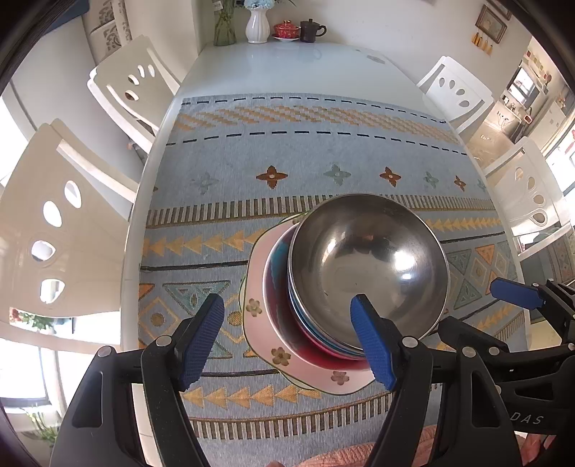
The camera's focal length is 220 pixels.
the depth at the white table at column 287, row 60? Roughly 19.8 in
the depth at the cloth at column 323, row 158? Roughly 13.0 in
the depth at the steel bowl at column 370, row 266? Roughly 6.3 in
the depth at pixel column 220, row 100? Roughly 15.2 in
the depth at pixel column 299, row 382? Roughly 6.3 in
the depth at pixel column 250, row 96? Roughly 15.6 in
